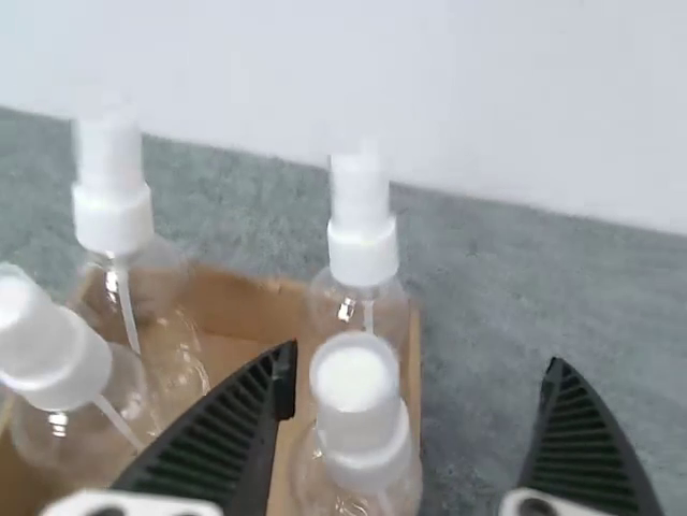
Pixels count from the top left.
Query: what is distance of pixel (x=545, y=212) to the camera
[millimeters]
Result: 398 millimeters
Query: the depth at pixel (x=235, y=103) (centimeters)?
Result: 38.7 centimeters
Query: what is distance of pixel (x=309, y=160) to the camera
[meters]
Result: 0.417 meters
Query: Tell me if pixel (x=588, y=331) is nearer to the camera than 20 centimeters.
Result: no
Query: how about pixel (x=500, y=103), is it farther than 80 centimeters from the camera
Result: no
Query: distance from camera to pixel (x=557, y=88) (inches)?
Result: 13.2 inches
